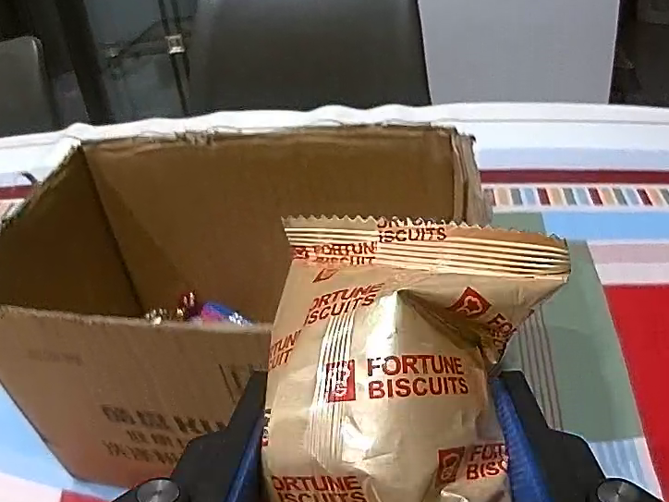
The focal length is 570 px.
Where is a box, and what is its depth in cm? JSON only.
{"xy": [138, 223], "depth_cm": 34.0}
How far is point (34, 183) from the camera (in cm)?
57.9
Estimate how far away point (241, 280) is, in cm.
36.2
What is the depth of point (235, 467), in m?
0.082
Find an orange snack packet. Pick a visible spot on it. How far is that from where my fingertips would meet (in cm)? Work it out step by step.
Where the fingertips would meet: pixel (390, 390), depth ≈ 12.9 cm
Orange snack packet: pixel (384, 448), depth ≈ 8.6 cm
Forward = object depth - fingertip depth = 8.6 - 12.9 = -4.3 cm
Right of the fingertips ≈ -0.1 cm
Down from the fingertips ≈ -0.2 cm
Total distance = √(forward² + right² + down²) = √((-4.3)² + (-0.1)² + (-0.2)²) = 4.3 cm
